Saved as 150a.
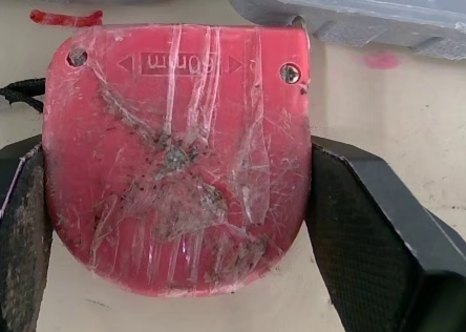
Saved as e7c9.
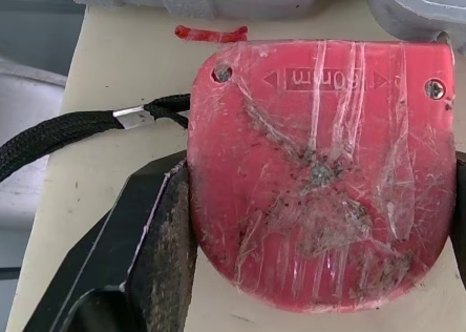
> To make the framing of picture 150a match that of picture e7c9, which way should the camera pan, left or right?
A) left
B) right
A) left
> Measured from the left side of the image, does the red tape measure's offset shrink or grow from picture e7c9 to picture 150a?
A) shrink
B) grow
A) shrink
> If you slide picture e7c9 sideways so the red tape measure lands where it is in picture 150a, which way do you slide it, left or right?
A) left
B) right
A) left
